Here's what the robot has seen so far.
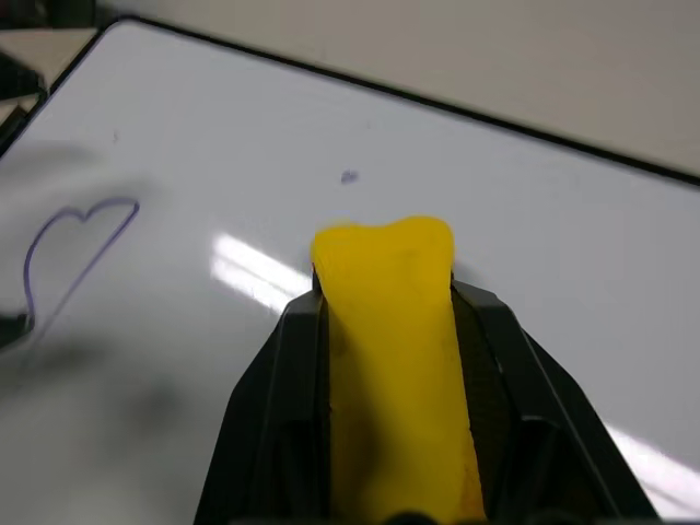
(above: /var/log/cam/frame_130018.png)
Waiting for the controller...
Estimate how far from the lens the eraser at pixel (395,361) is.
0.088 metres
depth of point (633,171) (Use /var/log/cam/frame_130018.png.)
0.125 metres
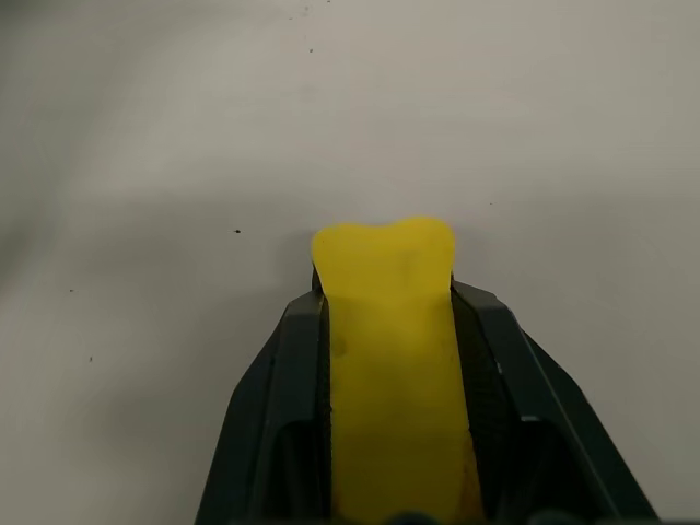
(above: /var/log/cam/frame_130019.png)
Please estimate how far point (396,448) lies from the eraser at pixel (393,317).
0.025 metres
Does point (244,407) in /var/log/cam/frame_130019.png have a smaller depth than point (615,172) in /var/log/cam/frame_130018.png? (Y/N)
Y
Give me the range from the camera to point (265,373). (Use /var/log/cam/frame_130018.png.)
0.072 metres
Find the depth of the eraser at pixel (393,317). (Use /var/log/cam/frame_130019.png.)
0.089 metres
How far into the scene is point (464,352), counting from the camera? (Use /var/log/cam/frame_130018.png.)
0.087 metres
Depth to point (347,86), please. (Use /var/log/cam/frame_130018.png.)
0.155 metres
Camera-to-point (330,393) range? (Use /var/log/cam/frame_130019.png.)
0.081 metres
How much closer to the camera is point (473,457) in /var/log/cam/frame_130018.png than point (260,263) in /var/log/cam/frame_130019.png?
0.033 metres
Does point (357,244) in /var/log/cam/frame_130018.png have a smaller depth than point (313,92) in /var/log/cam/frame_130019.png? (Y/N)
Y
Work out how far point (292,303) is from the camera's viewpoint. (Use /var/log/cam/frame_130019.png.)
0.084 metres
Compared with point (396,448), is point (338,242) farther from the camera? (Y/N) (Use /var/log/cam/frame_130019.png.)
Y
